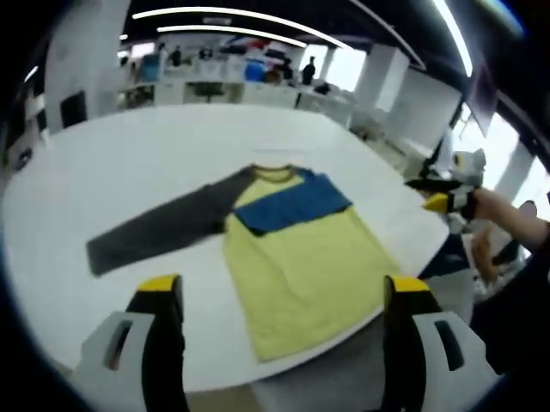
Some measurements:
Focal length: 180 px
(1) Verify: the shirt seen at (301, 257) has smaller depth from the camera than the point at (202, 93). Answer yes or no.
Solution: Yes
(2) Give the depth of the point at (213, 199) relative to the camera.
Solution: Approximately 38 centimeters
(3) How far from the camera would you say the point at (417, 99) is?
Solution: Approximately 328 centimeters
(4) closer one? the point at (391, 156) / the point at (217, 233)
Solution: The point at (217, 233)
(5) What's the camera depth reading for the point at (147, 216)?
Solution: Approximately 30 centimeters
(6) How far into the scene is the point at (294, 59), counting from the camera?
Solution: Approximately 525 centimeters
